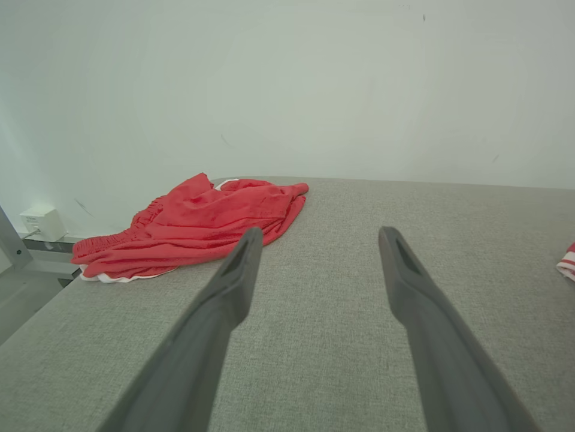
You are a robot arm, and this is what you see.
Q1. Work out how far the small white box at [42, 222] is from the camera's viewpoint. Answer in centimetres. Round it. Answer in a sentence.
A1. The small white box at [42, 222] has a depth from the camera of 86 cm.

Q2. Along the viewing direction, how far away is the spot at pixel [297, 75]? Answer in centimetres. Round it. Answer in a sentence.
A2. The camera is separated from the spot at pixel [297, 75] by 57 cm.

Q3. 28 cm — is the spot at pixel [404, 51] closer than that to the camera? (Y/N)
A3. N

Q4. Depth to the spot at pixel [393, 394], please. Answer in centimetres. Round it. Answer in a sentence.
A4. The spot at pixel [393, 394] appears at a camera distance of 18 cm.

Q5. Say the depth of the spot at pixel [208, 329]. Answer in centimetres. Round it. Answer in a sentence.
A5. The spot at pixel [208, 329] has a depth from the camera of 7 cm.

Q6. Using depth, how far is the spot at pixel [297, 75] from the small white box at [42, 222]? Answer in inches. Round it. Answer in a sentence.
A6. In the real scene, the spot at pixel [297, 75] and the small white box at [42, 222] are separated by 32 in, point to point.

